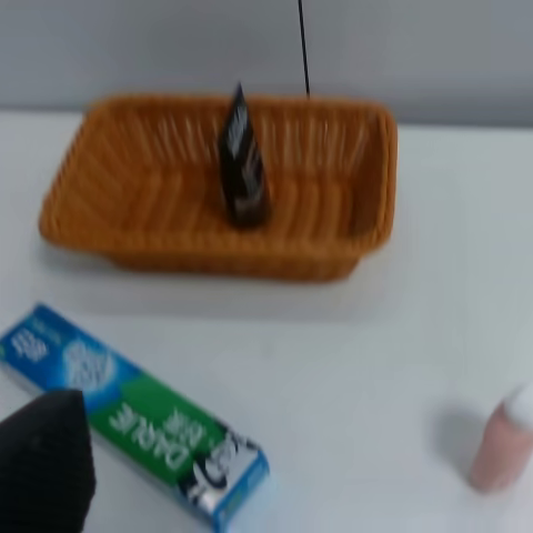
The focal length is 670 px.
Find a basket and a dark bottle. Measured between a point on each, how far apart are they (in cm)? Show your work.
Basket: pixel (134, 199), depth ≈ 66.9 cm
Dark bottle: pixel (243, 180), depth ≈ 58.1 cm
Gap in the image plane ≈ 12.2 cm
Depth gap = 66.9 − 58.1 = 8.8 cm
Total distance = √(gap in the image plane² + depth gap²) = √(12.2² + 8.8²) = 15.0 cm
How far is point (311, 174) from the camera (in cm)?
67.6
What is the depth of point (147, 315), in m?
0.60
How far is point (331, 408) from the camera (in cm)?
54.1
